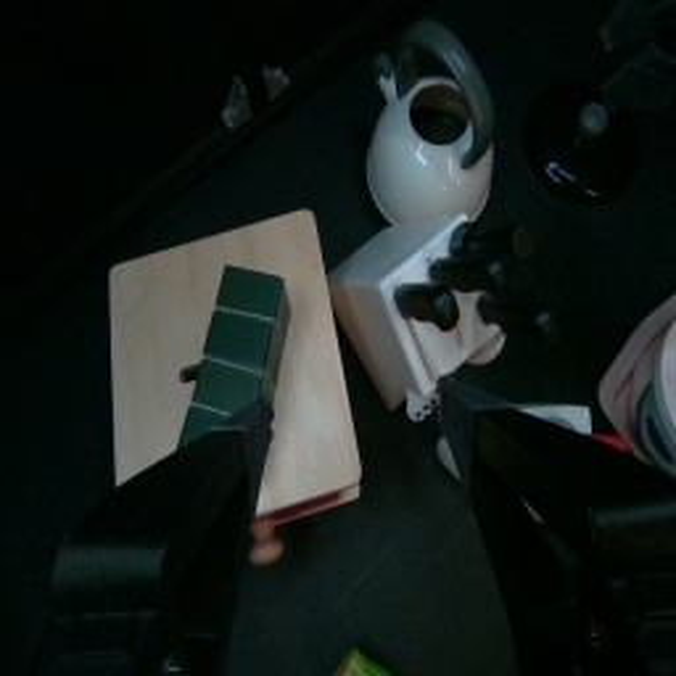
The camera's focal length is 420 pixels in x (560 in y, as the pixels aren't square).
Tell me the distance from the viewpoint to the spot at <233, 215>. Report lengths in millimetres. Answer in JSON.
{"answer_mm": 429}

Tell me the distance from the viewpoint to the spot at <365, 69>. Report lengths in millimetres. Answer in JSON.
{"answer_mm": 470}

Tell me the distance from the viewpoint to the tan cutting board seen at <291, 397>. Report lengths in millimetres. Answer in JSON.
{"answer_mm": 260}

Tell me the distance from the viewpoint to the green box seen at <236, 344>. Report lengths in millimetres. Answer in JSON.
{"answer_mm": 232}

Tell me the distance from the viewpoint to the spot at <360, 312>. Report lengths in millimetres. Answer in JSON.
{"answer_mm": 307}

